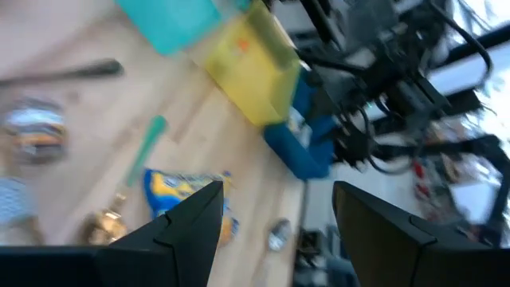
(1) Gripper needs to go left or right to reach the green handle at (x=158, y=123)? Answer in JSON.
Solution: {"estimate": "left"}
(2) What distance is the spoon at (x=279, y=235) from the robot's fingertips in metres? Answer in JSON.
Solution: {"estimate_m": 0.381}
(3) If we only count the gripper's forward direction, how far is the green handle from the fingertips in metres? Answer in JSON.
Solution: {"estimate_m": 0.245}
